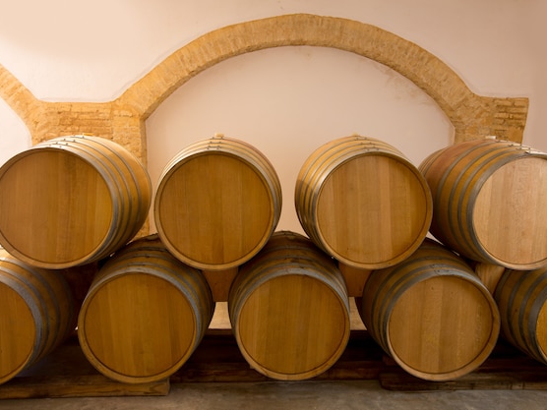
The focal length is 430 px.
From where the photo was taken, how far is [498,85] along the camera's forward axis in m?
4.72

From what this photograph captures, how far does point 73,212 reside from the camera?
2.17m

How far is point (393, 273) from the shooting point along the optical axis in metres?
2.37

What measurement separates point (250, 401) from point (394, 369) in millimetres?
868

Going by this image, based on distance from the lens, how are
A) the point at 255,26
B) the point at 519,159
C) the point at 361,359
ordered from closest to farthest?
the point at 519,159 → the point at 361,359 → the point at 255,26

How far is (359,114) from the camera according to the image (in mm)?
4808

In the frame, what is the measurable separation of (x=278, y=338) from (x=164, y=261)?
75 centimetres

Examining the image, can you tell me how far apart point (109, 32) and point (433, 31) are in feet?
11.5

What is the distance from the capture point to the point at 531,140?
15.8ft

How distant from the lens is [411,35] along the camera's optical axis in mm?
4631

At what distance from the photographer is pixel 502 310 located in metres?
2.50

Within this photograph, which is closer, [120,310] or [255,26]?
[120,310]

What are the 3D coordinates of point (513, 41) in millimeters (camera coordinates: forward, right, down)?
(4683, 2648, -1805)

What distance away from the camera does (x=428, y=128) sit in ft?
15.9

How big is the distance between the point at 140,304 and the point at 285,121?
304 centimetres

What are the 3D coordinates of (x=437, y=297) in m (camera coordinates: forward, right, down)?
(2.25, 0.87, 0.49)

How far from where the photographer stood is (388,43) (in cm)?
458

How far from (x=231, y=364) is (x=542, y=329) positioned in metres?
1.74

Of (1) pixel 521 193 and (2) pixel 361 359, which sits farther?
(2) pixel 361 359

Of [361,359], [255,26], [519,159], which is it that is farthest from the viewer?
[255,26]

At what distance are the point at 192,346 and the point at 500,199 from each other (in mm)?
1773

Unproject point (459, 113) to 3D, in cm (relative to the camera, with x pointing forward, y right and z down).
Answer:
(469, 206, -101)
